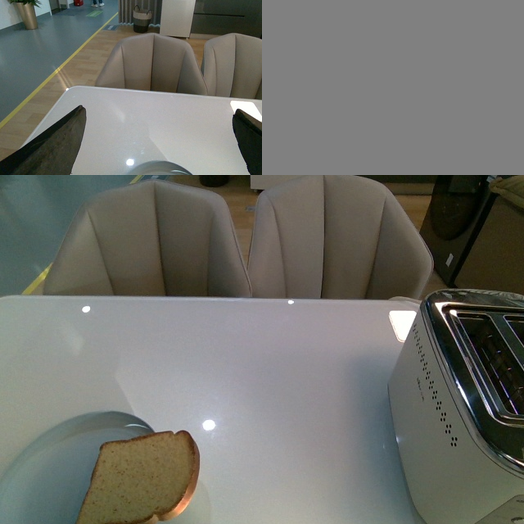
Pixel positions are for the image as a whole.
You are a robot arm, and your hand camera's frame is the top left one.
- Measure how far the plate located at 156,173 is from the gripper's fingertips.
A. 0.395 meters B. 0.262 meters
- A.
